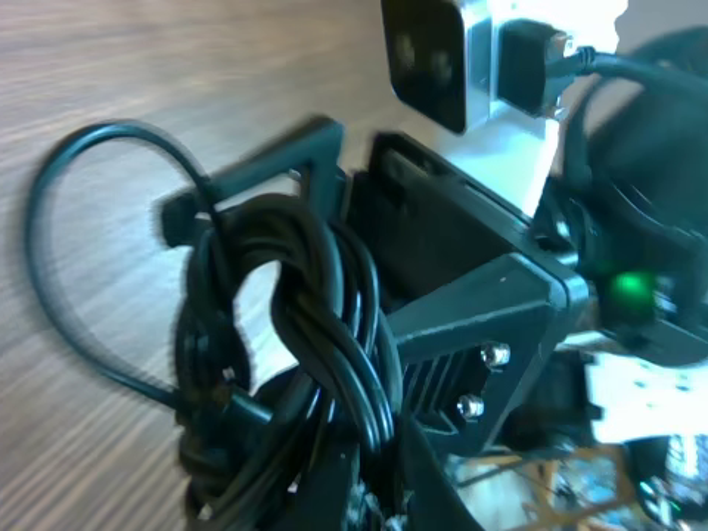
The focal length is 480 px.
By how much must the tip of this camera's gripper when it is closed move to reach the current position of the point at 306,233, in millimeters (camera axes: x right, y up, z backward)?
(-15, 41, -9)

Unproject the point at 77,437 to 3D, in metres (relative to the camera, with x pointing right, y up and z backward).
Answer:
(-0.138, -0.086, -0.246)

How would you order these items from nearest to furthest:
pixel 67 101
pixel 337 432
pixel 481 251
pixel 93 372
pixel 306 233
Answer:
pixel 337 432 → pixel 306 233 → pixel 481 251 → pixel 93 372 → pixel 67 101

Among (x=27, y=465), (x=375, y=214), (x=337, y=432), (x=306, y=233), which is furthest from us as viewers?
(x=27, y=465)

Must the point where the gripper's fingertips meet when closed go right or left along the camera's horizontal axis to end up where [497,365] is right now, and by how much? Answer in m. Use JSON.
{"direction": "right", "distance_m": 0.035}

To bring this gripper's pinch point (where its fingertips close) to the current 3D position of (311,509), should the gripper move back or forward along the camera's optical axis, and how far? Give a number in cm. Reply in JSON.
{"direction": "back", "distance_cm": 3.6}

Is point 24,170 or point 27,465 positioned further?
point 24,170

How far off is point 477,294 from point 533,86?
61 millimetres

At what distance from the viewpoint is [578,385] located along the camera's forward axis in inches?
14.62

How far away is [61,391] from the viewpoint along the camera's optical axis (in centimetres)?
24.6

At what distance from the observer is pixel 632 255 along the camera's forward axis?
0.178 meters

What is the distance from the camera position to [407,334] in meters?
0.114

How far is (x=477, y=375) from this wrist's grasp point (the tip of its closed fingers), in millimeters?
48

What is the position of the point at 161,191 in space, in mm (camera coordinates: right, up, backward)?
(-125, 49, -319)

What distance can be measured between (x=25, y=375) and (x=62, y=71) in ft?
0.576

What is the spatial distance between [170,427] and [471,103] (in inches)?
9.67

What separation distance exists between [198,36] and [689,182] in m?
0.358

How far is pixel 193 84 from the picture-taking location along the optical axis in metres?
0.364

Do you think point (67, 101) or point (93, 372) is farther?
point (67, 101)

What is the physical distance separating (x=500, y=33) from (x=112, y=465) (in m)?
0.267

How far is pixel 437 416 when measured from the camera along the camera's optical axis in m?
0.138

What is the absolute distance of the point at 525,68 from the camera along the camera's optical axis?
128 mm

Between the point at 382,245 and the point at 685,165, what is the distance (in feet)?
0.357

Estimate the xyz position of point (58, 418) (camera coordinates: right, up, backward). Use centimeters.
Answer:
(-14.5, -7.5, -24.1)

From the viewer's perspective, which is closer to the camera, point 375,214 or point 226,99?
point 375,214

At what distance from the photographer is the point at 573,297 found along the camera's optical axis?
0.120 metres

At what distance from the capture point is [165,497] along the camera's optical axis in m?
0.270
